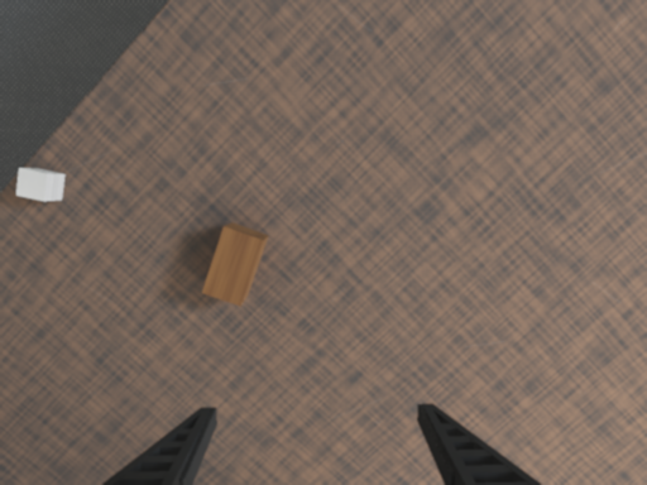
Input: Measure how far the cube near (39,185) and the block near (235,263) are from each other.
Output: ~18.0 centimeters.
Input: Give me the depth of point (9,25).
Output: ~96.7 centimeters.
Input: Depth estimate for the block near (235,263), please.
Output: ~34.0 centimeters.
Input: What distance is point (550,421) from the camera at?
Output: ~39.9 centimeters.
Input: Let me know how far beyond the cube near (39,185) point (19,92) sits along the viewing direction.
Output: ~65.2 centimeters.
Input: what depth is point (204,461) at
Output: ~40.4 centimeters.
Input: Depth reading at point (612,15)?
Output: ~34.2 centimeters.
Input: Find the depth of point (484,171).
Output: ~36.1 centimeters.
